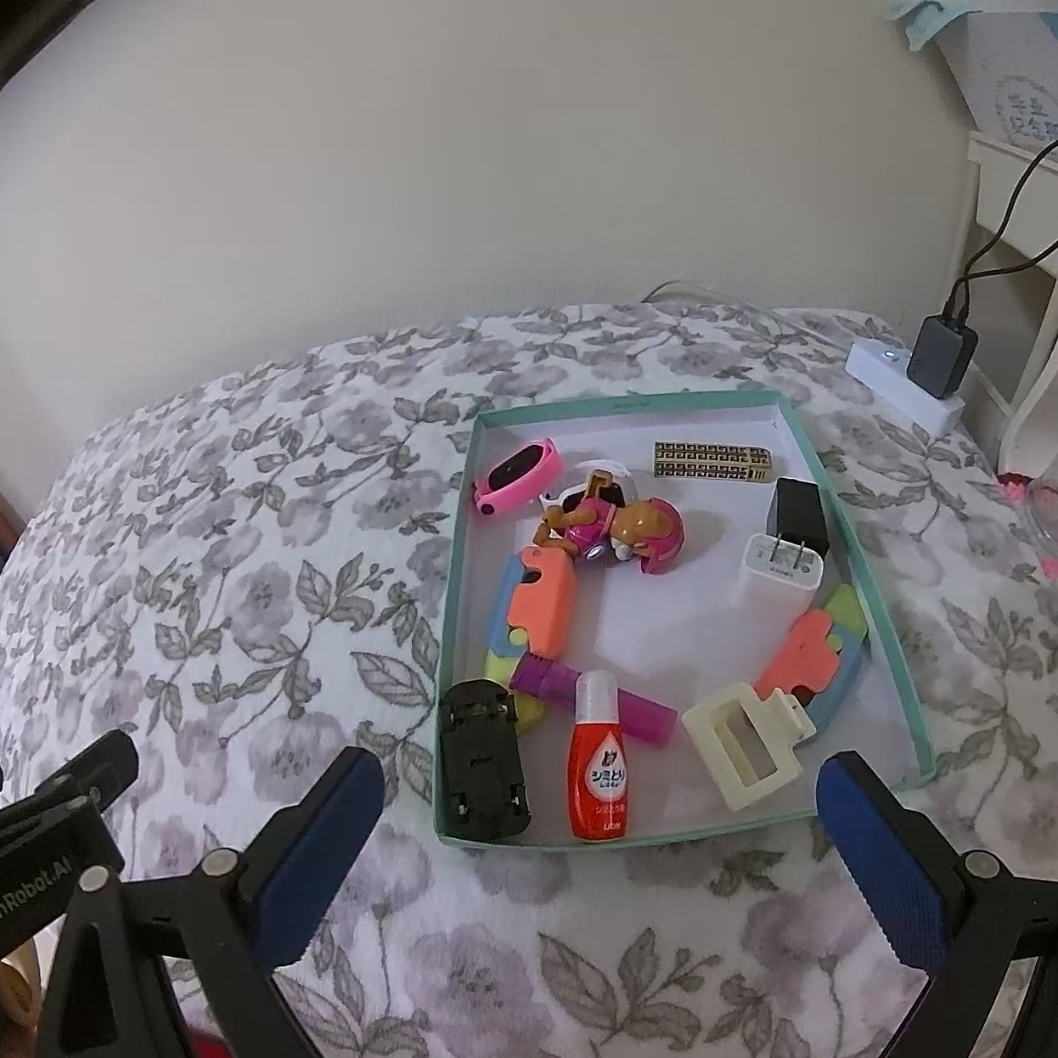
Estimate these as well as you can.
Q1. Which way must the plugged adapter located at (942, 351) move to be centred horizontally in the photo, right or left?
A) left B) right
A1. A

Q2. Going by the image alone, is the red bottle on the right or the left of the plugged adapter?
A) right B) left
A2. B

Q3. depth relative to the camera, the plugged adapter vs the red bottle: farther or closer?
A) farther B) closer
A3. A

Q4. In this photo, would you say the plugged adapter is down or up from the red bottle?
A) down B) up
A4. B

